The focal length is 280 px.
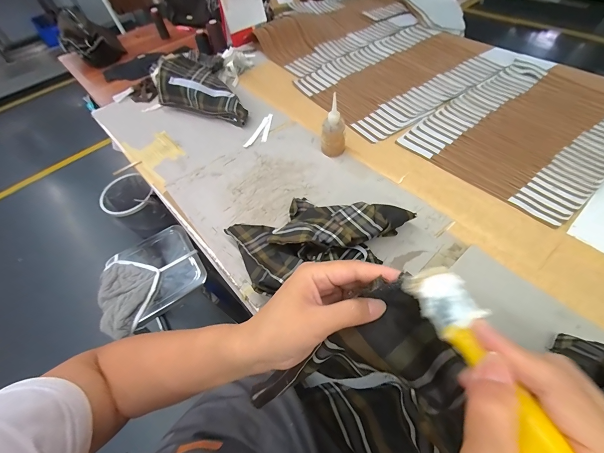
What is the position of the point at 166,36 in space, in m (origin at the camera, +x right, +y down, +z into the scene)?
(-0.634, -0.891, 1.313)

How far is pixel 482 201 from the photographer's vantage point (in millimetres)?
645

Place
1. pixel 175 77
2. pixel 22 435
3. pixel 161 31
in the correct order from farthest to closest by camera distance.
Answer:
1. pixel 161 31
2. pixel 175 77
3. pixel 22 435

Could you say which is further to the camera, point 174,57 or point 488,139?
point 174,57

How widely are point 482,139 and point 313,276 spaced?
2.522 feet

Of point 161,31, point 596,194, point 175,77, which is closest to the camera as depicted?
point 596,194

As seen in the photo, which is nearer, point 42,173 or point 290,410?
point 290,410

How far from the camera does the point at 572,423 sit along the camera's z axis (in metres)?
0.12

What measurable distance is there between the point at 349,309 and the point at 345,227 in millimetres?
353

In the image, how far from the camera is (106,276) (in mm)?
878

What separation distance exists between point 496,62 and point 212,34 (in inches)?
41.24

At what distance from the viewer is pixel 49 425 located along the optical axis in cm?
21.1

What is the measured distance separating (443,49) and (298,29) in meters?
0.55

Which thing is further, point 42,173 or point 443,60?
point 42,173

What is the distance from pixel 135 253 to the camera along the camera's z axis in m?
0.94

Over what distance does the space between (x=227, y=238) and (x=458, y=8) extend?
133.8 centimetres

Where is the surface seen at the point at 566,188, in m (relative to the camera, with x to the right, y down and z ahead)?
(0.611, -0.087, 0.647)

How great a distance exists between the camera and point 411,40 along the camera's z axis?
42.27 inches

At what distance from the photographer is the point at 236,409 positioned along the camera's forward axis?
0.52 metres

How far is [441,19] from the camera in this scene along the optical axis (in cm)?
117.8

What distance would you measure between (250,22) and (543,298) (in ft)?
4.31

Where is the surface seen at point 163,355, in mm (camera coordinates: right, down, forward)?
(-133, 124, 269)

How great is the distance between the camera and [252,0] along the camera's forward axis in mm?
1108
